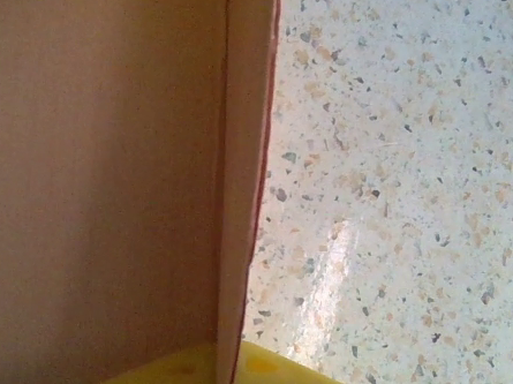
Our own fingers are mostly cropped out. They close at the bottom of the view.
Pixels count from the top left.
What three-part shift, in the hand's frame, reaches the cardboard @ (58, 89)? Reply in plain English.
Should be 35 mm to the left, 51 mm up and 28 mm forward.
